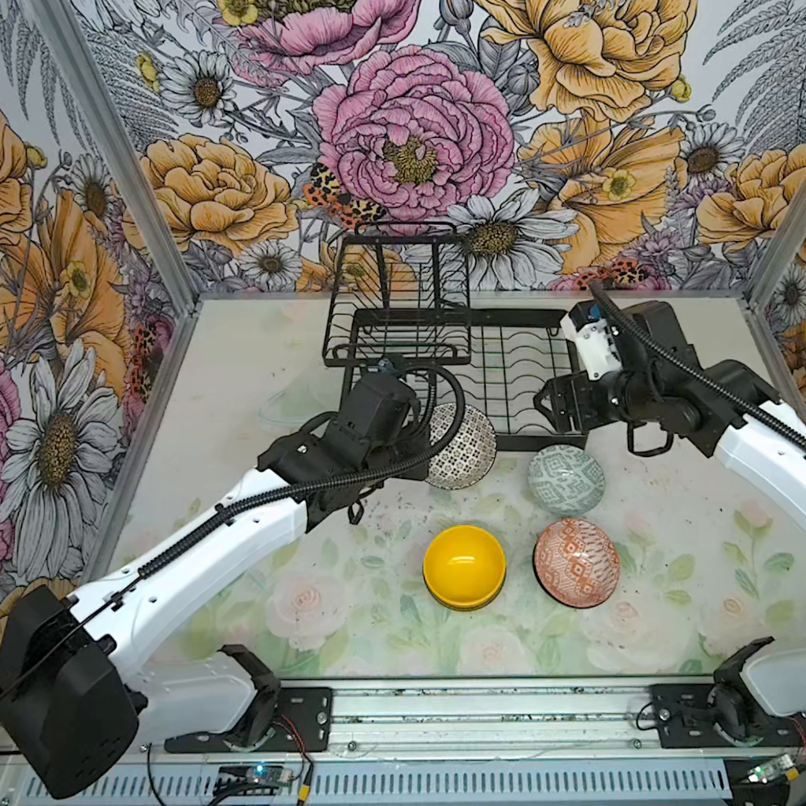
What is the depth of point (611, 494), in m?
0.940
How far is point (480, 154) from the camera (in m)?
1.040
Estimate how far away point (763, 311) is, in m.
1.276
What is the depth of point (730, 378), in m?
0.544
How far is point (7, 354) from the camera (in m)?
0.767
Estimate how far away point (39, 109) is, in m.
0.839
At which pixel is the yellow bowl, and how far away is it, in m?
(466, 565), 0.842 m
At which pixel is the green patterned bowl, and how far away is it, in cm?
(566, 481), 95.8 cm
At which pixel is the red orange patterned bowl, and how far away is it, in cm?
(576, 562), 86.4 cm
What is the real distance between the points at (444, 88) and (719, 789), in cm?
102.0
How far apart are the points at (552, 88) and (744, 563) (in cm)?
78.3
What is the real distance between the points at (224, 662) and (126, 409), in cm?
58.8
